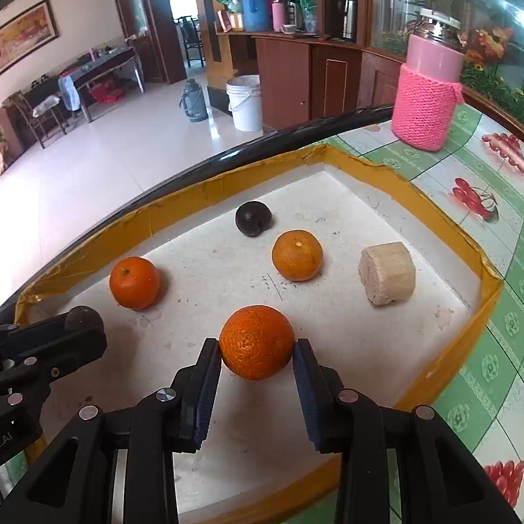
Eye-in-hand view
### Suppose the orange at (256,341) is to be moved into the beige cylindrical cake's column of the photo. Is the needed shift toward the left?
no

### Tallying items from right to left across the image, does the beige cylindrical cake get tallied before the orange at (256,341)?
yes

